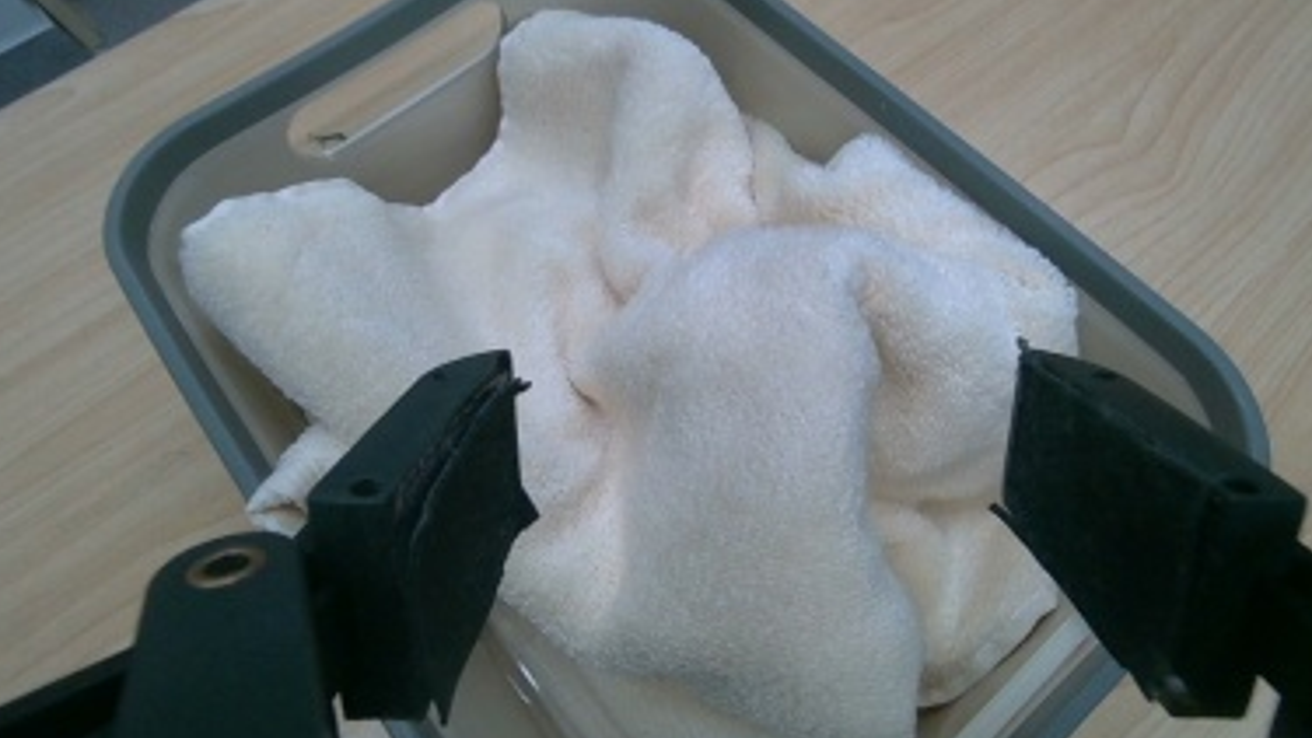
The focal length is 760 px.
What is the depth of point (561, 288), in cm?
22.8
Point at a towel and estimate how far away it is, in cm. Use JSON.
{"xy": [760, 309], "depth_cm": 17.0}
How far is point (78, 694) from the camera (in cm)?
5.9
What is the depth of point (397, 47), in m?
0.242
